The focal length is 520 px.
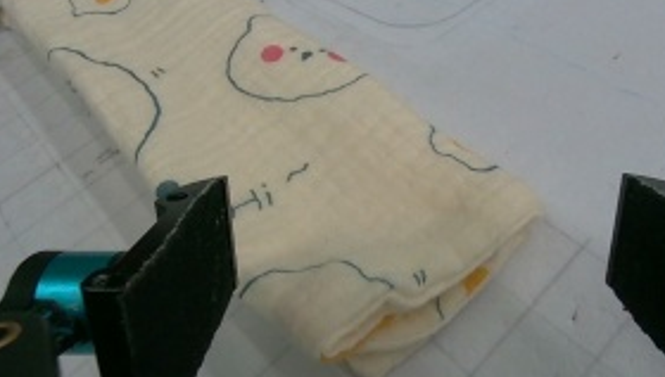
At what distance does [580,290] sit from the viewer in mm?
131

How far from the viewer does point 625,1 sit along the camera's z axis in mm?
189

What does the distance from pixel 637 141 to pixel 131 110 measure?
160mm

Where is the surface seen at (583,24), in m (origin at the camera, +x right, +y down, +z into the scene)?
(0.093, -0.061, 0.186)

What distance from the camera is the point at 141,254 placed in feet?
0.242

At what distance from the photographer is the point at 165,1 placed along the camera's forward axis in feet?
0.680

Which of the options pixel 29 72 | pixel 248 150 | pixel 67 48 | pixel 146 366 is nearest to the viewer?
pixel 146 366

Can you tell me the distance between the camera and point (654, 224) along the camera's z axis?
0.279 ft

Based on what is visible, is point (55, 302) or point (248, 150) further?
point (248, 150)

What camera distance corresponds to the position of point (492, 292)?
136mm

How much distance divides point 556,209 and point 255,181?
8.7 cm

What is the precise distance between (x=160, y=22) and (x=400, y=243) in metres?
0.134

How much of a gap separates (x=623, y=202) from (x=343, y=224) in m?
0.066

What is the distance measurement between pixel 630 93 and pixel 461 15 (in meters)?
0.071

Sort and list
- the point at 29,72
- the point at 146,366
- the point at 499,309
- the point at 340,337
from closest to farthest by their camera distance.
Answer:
the point at 146,366
the point at 340,337
the point at 499,309
the point at 29,72

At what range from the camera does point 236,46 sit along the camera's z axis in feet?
0.593

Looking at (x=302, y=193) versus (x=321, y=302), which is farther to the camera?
(x=302, y=193)

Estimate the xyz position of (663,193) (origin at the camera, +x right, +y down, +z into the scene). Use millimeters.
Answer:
(56, 1, 83)

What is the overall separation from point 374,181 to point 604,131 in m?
0.078

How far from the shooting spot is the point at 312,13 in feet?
0.721

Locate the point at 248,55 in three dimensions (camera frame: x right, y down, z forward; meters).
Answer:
(-0.028, -0.045, 0.177)

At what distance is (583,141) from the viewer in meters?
0.157

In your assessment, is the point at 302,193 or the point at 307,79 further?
the point at 307,79
